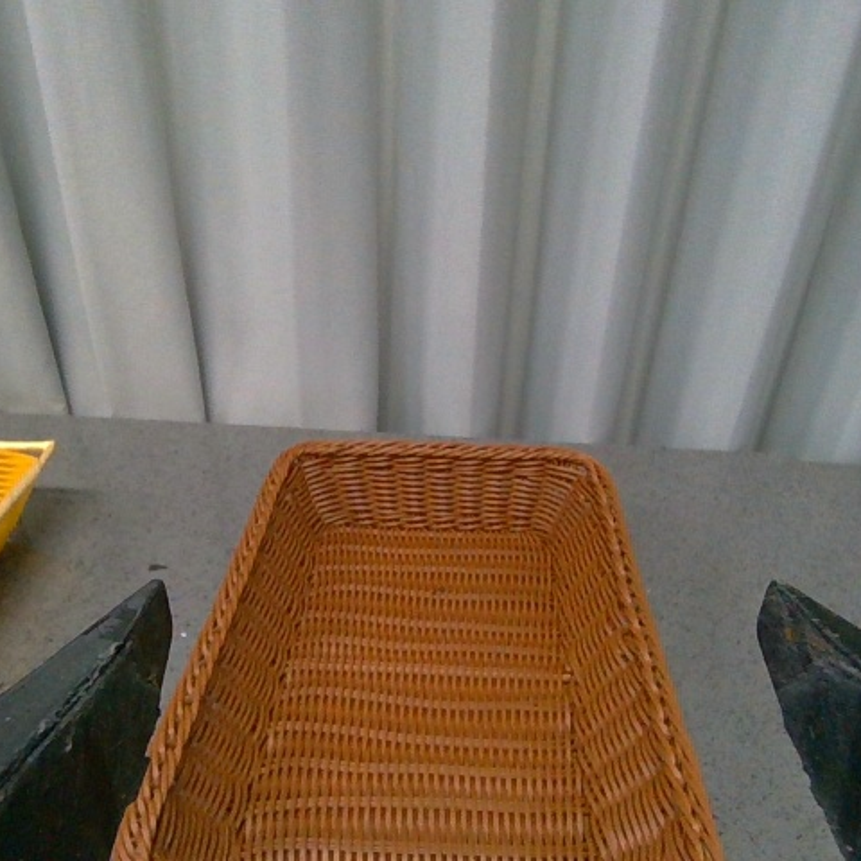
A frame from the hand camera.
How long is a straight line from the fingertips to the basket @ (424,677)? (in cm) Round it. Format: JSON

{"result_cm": 34}

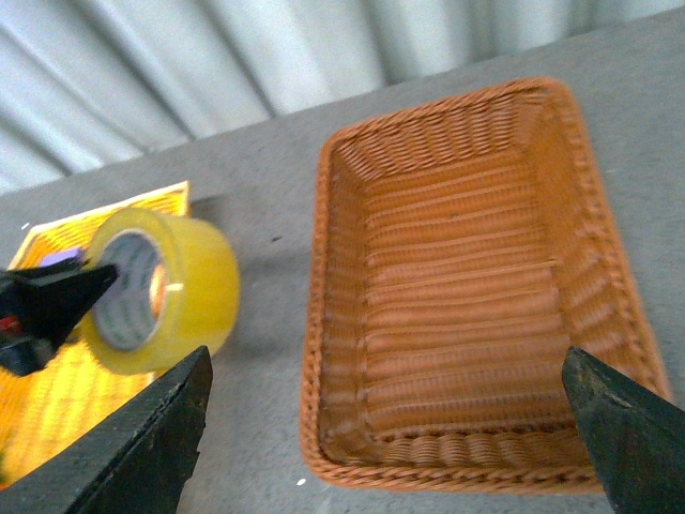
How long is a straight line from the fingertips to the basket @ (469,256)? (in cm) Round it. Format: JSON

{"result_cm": 32}

